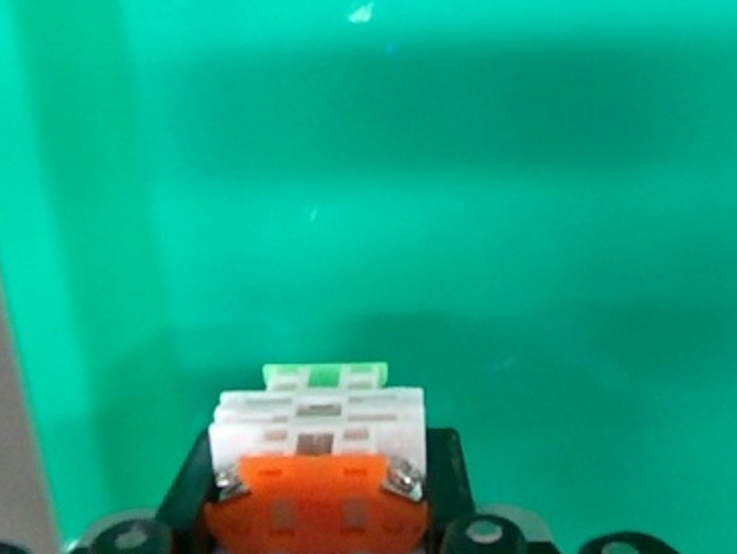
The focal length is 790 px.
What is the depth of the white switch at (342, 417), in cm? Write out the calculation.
Real size ≈ 3.7 cm
Edge pixels: (215, 416), (423, 418)
Size in the image = sqrt((423 - 215)^2 + (418 - 416)^2) = 208 px
Depth = focal length * real size / size in the image = 790 * 3.7 / 208 = 14.1 cm
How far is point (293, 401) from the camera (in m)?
0.144
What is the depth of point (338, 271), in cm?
19.2
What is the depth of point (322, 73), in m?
0.178
